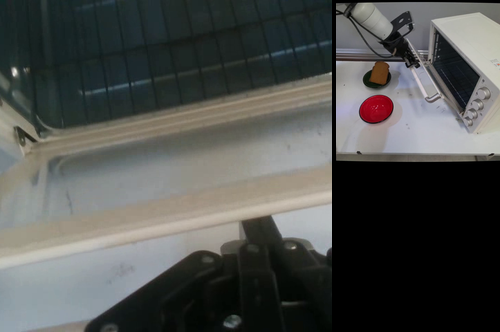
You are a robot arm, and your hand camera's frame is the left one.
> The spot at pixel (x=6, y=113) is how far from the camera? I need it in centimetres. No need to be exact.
35
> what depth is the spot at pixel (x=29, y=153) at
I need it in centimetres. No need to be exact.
41
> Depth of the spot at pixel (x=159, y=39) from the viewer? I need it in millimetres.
437
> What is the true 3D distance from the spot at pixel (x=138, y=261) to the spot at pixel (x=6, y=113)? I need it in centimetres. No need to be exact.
18
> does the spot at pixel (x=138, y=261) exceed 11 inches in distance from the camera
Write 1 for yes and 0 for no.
1
